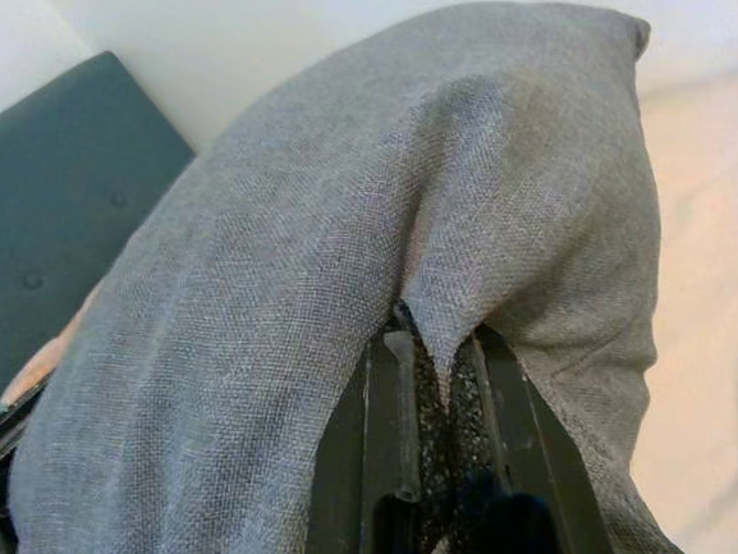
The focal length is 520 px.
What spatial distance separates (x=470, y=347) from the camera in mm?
88

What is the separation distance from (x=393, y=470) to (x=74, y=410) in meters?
0.10

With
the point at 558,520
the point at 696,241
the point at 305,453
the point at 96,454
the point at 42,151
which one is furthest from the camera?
the point at 42,151

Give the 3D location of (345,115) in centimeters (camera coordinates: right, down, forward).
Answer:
(-0.6, -4.2, 13.4)

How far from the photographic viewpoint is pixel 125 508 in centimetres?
10.3

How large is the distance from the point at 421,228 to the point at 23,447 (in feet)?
0.41

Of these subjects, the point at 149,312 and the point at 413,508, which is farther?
the point at 149,312

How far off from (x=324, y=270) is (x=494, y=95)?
0.169 feet

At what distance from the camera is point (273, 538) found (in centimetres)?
8.7

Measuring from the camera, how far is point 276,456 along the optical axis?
0.09 metres

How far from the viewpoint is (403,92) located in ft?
0.41

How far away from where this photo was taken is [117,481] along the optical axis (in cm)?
10.7

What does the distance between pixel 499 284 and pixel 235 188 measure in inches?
2.89

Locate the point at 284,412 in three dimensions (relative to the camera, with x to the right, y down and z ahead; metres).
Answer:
(-0.015, 0.025, 0.094)

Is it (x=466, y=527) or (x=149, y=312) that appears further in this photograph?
(x=149, y=312)

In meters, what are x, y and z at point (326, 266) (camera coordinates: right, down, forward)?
(-0.008, -0.002, 0.102)

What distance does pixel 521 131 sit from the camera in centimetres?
10.6

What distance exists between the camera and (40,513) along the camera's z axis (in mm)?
124

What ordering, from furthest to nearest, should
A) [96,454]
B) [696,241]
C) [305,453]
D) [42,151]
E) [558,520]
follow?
[42,151] > [696,241] > [96,454] > [305,453] > [558,520]

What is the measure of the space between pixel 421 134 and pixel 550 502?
73mm

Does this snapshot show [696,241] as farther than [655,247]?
Yes

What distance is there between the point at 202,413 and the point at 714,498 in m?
0.43

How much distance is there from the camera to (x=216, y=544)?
3.55 inches
